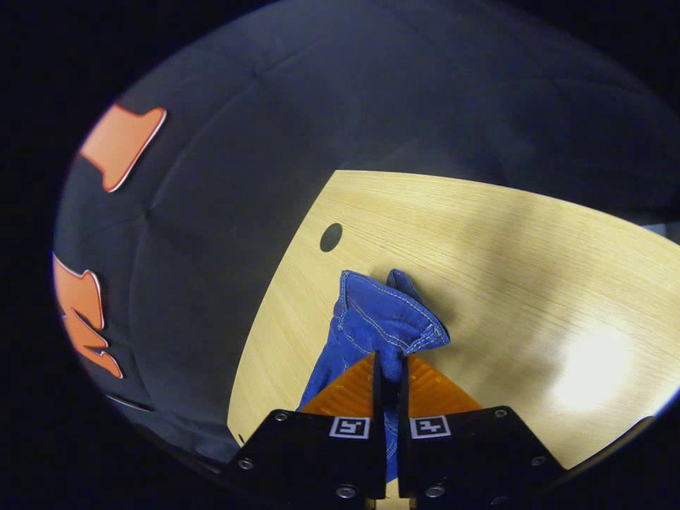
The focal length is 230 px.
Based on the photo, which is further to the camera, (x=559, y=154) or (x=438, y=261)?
(x=559, y=154)

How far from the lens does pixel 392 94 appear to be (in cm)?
38.6

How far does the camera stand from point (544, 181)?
45.4 cm

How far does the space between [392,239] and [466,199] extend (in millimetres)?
123

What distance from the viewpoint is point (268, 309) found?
52.5cm

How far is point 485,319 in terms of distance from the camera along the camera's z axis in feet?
0.585

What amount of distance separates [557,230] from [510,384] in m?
0.181

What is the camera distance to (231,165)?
37.0 cm

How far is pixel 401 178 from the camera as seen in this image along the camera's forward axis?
1.202 ft

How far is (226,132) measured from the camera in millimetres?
322

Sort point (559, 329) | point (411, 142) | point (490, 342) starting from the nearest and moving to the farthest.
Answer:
point (559, 329) → point (490, 342) → point (411, 142)

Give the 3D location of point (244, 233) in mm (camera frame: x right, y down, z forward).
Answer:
(-207, -52, 454)

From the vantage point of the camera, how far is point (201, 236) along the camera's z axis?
0.387 metres

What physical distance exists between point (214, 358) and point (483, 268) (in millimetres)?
645

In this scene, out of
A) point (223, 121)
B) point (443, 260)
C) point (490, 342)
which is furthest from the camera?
point (223, 121)

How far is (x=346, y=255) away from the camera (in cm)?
38.0

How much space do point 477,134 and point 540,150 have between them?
0.213 meters

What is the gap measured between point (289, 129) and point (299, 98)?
8.6 cm

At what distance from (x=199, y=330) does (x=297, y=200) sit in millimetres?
428

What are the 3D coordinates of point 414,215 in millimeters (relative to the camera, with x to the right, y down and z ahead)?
(105, -64, 306)

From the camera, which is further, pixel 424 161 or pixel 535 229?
pixel 424 161

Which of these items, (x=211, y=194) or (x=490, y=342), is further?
(x=211, y=194)

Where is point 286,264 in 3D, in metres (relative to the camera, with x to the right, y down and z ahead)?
(-0.130, 0.025, 0.537)
